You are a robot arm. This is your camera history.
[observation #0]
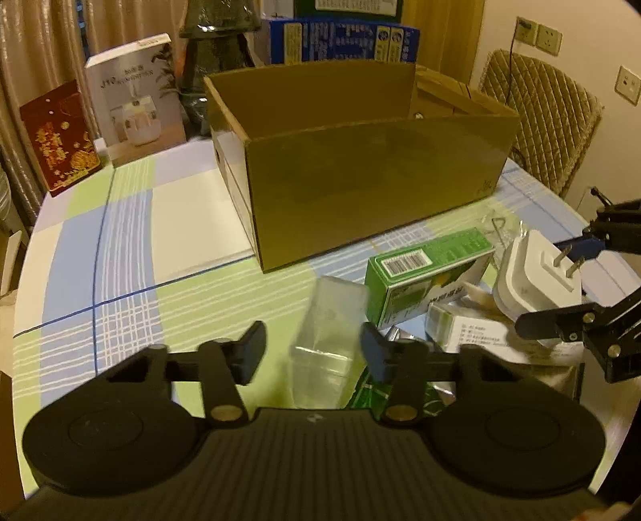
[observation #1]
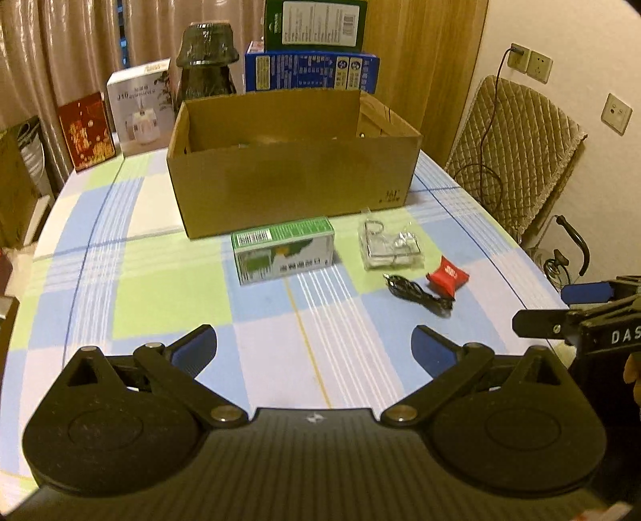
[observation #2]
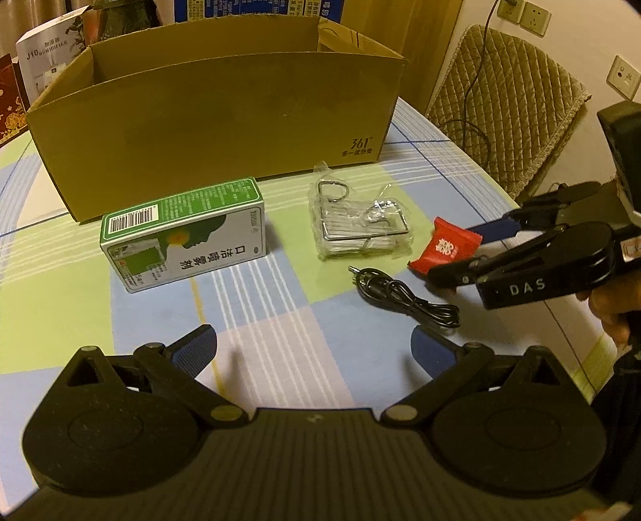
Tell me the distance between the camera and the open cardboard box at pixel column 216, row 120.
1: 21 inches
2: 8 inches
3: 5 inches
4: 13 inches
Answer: 2
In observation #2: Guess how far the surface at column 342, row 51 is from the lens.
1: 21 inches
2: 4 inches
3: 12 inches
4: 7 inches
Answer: 3
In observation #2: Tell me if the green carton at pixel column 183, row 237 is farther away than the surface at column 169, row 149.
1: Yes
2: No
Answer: 2
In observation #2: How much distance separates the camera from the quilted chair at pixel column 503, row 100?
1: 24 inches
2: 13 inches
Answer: 1
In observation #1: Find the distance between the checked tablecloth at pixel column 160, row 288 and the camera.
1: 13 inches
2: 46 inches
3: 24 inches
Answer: 1
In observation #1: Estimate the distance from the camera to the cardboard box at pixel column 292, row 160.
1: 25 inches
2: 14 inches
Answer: 2
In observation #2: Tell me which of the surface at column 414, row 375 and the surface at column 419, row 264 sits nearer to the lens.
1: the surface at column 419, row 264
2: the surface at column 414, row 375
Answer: 2
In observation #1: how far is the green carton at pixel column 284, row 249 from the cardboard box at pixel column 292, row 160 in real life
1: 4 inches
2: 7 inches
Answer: 1
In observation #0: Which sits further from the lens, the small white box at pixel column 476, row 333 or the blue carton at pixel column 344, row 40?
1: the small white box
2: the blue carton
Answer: 2
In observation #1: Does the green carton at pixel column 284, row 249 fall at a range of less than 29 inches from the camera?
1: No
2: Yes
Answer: 2
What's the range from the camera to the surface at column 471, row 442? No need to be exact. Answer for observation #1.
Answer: 2 inches
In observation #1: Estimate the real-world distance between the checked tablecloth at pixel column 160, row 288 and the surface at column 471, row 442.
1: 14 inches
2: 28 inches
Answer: 1
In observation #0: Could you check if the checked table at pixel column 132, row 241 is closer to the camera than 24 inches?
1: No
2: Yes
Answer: 2
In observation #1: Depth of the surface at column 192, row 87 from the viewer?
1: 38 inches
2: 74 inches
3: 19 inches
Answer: 3
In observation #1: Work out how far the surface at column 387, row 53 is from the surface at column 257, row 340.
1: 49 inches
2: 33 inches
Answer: 2
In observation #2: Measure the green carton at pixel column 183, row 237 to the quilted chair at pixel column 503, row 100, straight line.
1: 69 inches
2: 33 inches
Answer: 2
